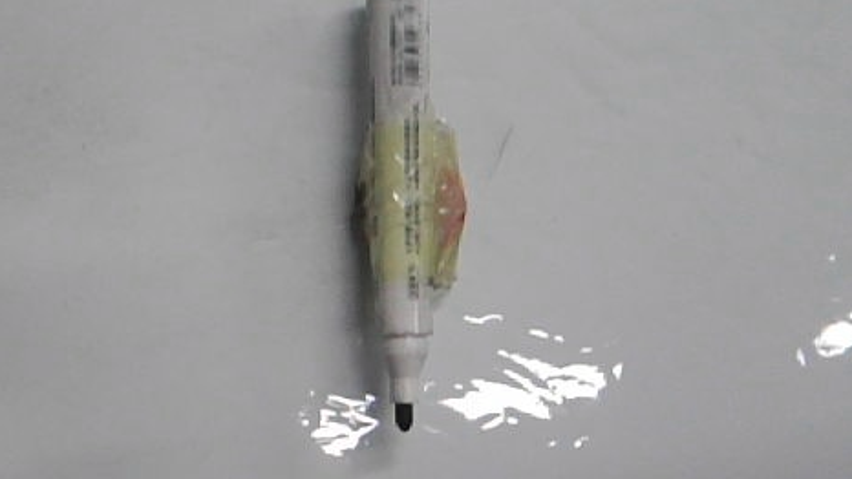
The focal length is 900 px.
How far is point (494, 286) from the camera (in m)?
0.262
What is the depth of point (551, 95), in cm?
26.4
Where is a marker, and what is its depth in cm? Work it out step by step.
Position in the image: (412, 185)
Endpoints: (366, 194), (462, 184)
Size in pixels = sqrt((462 - 366)^2 + (194 - 184)^2) = 97 px
True size: about 2.7 cm
Distance = focal length * true size / size in pixels = 900 * 2.7 / 97 = 25.1 cm
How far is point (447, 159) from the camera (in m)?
0.239
